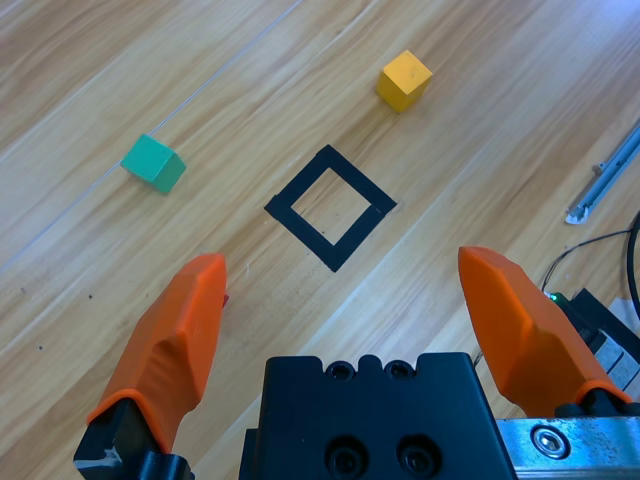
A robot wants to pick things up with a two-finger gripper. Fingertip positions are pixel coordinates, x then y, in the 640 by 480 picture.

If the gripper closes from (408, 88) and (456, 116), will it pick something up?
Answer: No

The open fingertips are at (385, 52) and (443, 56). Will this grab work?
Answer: No

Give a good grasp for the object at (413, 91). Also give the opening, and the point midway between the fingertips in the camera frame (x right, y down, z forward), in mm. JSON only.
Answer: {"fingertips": [[376, 74], [424, 103]], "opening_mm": 64, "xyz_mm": [92, -174, 444]}

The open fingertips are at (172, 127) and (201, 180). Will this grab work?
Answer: No

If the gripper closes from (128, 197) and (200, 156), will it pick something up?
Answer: Yes

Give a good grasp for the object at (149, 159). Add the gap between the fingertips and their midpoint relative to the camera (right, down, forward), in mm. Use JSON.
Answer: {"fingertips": [[142, 192], [172, 146]], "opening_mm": 59, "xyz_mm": [-172, -79, 418]}

